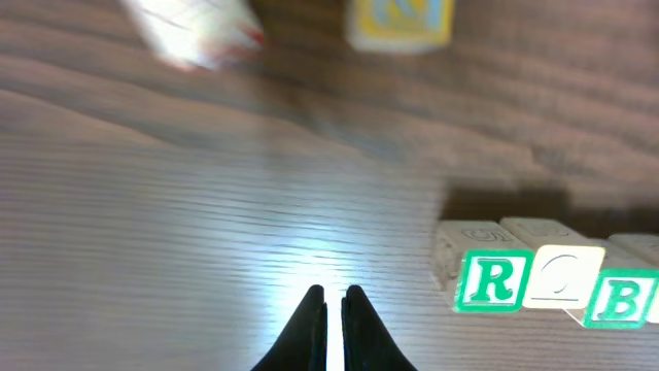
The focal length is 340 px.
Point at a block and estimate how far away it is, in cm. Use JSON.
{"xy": [568, 259], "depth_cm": 13.8}
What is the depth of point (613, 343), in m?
0.19
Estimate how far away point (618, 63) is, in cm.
14.7
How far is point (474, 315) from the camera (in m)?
0.18
